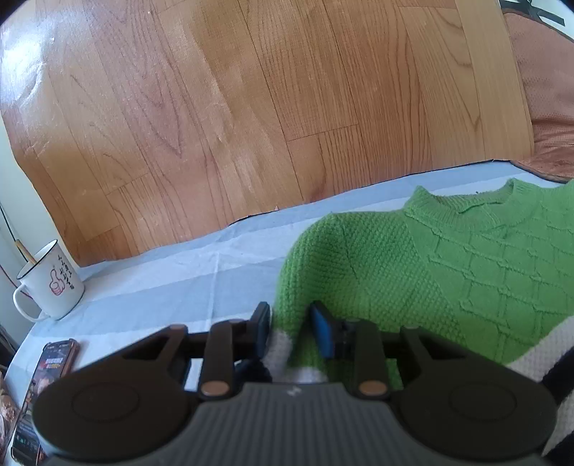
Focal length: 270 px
Operator: What's the camera's distance to the spot at (251,108)? Use a full sentence.
Robot: The spot at (251,108) has a depth from the camera of 26.2 centimetres.
Operator: Calculate the distance from point (137,73) to the spot at (251,108). Tell me briefly.
Robot: Straight-line distance, point (137,73) to the spot at (251,108): 14.6 centimetres.
Operator: How much distance separates the camera from the pale blue cloth at (161,280)? Use a full sentence.
Robot: Along the camera's viewing axis, the pale blue cloth at (161,280) is 25.7 centimetres out.
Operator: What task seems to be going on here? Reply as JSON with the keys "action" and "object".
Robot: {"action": "handling or arranging", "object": "green knitted-looking fabric item"}
Operator: So how far away from us is point (370,262) in this picture? Use a full sentence.
Robot: Point (370,262) is at a depth of 15.9 centimetres.
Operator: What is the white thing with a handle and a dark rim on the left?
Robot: a white mug
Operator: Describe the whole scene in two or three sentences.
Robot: A piece of green fabric with white and dark parts lies on a pale blue surface that looks like a bed, in front of a tall wooden panel like a headboard. A white cup and a dark handheld device are at the left side. Two dark gripper jaws reach in from the bottom, close to the fabric.
